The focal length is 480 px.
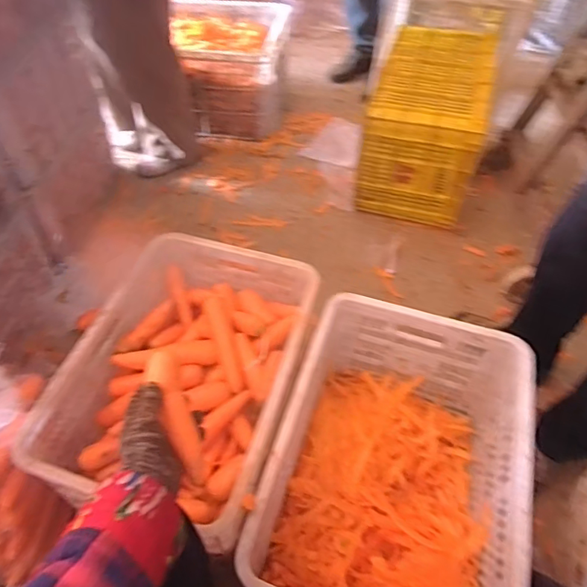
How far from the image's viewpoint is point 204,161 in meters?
1.685

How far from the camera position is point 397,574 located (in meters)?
0.749

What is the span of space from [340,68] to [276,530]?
1849mm

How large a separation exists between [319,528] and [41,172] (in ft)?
3.377

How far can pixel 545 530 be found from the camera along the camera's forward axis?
0.958m

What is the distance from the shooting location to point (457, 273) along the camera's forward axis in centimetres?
136.4

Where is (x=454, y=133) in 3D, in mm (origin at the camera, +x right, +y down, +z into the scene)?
(389, -391, 1208)

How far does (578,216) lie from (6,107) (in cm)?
113.2

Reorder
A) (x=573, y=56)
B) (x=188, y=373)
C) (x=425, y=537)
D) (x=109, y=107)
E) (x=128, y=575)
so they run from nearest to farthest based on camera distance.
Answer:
1. (x=128, y=575)
2. (x=425, y=537)
3. (x=188, y=373)
4. (x=573, y=56)
5. (x=109, y=107)

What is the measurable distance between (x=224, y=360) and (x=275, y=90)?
3.664 feet

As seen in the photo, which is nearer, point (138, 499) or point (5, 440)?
point (138, 499)

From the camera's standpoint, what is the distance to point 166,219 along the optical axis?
143.3 centimetres

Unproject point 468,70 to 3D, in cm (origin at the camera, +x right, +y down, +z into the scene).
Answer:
(47.9, -61.6, 136.7)

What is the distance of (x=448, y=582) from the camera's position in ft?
2.393

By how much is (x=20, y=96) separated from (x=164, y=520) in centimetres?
102.3

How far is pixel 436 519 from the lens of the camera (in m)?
0.837

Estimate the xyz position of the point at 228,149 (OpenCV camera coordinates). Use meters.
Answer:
(-0.239, -0.526, 1.739)

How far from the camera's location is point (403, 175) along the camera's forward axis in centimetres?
133.3

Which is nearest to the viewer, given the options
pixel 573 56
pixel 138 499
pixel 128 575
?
pixel 128 575

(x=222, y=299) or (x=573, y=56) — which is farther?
(x=573, y=56)

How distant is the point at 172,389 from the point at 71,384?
343mm

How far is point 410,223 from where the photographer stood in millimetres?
1410

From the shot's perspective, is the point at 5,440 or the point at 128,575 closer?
the point at 128,575
